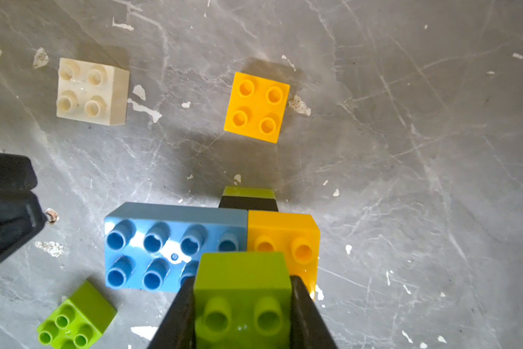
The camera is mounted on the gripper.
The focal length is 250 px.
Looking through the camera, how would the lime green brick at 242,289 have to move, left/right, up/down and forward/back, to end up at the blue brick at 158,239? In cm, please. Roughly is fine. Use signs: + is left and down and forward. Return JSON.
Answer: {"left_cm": 4, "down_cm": 0, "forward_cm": 4}
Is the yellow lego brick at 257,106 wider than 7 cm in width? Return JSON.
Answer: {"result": false}
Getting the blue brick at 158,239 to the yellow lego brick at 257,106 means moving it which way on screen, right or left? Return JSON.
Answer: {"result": "right"}
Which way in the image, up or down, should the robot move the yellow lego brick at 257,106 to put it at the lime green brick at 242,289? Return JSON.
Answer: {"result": "down"}
